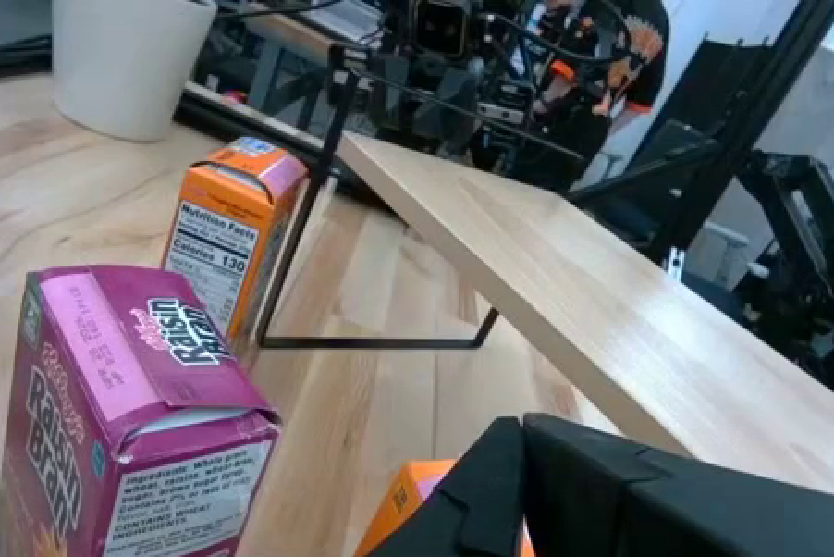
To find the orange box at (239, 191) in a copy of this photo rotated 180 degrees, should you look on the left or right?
right
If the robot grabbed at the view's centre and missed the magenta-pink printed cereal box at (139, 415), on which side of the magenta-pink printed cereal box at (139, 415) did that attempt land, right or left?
right
